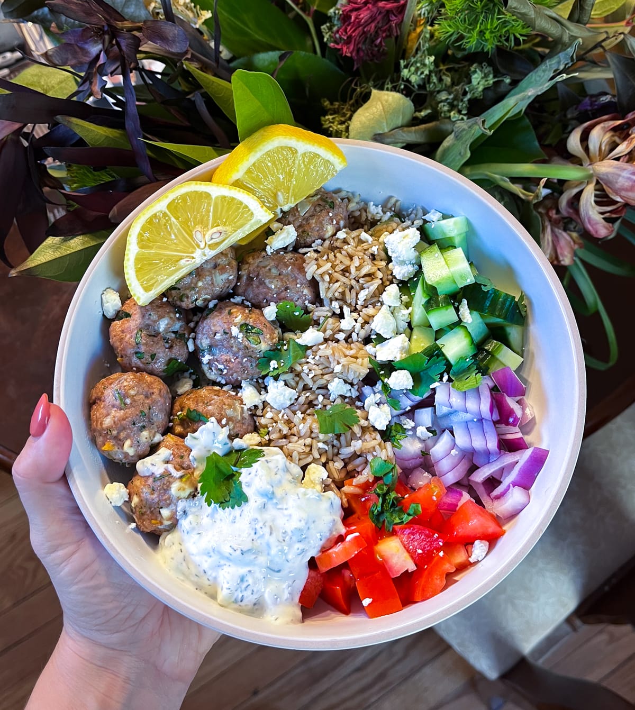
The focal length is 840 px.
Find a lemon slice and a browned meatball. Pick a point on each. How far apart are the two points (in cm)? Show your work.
Lemon slice: pixel (186, 234), depth ≈ 33.9 cm
Browned meatball: pixel (162, 485), depth ≈ 33.6 cm
Offset across the image ≈ 10.1 cm
Depth offset = 33.9 - 33.6 = 0.3 cm
Straight-line distance = √(offset across the image² + depth offset²) = √(10.1² + 0.3²) = 10.1 cm
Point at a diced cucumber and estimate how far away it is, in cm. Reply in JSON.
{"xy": [493, 304], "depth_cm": 35.7}
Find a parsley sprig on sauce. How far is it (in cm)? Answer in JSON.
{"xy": [226, 477], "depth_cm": 33.8}
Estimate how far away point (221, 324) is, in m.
0.351
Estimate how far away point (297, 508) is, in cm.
33.8
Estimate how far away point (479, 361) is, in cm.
36.4
